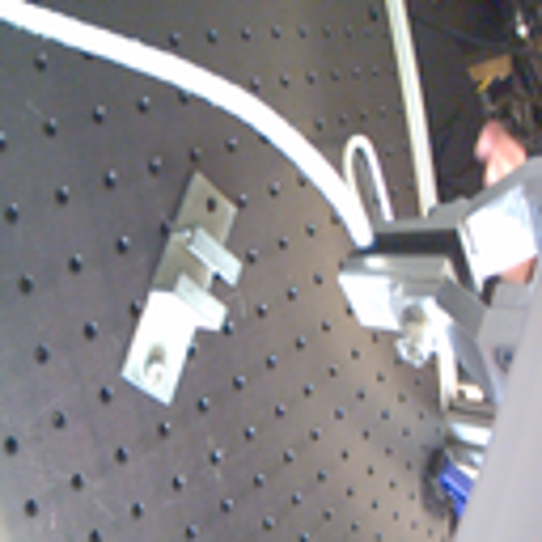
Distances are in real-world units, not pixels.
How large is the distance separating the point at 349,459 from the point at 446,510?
0.567 feet

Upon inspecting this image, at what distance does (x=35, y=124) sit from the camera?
18.2cm

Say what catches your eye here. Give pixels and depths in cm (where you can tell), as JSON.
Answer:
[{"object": "grey clip", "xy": [184, 298], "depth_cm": 19.9}, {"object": "cable", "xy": [201, 82]}]

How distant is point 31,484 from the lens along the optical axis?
0.18 metres

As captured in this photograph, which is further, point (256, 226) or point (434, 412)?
point (434, 412)

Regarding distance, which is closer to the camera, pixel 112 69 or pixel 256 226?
pixel 112 69

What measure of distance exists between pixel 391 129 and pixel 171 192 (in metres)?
0.20

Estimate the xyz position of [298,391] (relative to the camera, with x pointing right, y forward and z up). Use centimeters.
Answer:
(1.9, 28.1, -5.5)

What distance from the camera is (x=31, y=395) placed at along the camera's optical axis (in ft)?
0.59

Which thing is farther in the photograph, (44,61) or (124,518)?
(124,518)

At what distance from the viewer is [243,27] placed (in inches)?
10.08

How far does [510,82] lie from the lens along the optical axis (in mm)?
1012

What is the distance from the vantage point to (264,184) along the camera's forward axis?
0.869 ft

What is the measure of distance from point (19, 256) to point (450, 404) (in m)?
0.38

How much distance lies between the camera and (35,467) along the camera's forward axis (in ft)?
0.59

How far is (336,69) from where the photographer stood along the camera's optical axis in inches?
12.12

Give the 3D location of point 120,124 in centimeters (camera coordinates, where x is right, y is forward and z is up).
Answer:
(-7.2, 20.9, 5.5)

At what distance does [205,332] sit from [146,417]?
47mm
